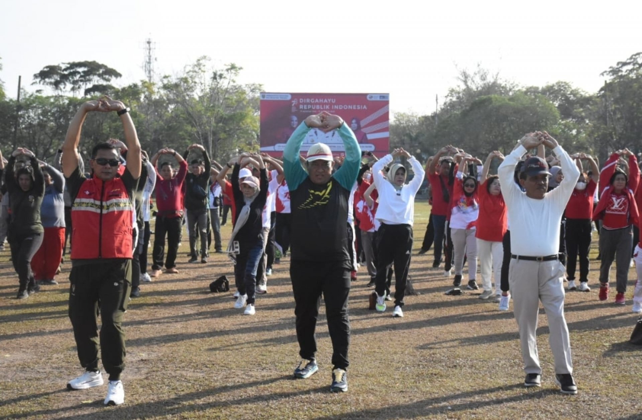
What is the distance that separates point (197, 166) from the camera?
49.5 feet

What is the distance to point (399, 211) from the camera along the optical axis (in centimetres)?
945

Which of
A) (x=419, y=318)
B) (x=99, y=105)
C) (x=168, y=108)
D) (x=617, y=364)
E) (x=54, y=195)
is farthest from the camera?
(x=168, y=108)

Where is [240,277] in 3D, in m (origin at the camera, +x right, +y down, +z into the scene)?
(-1.16, 0.97, 10.11)

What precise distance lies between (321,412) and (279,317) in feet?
13.8

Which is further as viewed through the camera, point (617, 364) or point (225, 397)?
point (617, 364)

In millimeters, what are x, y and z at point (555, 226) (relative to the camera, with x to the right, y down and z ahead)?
(2071, 143, 6207)

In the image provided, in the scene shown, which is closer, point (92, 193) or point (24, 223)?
point (92, 193)

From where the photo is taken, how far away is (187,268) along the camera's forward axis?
15.0 metres

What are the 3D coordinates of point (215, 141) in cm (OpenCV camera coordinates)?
(-913, -591, 6103)

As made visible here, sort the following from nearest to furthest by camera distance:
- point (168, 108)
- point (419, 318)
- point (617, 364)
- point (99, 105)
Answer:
1. point (99, 105)
2. point (617, 364)
3. point (419, 318)
4. point (168, 108)

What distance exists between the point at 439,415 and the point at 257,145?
5842cm

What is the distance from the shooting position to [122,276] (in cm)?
574

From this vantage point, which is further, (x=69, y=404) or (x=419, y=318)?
(x=419, y=318)

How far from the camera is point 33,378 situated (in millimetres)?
6484

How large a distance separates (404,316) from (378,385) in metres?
3.56

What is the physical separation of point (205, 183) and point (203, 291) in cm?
323

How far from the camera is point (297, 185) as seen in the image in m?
6.26

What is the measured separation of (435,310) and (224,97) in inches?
2001

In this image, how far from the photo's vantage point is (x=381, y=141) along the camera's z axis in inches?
1300

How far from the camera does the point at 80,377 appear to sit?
20.0 ft

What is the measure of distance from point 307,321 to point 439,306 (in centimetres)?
475

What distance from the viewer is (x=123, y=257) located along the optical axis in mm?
5730
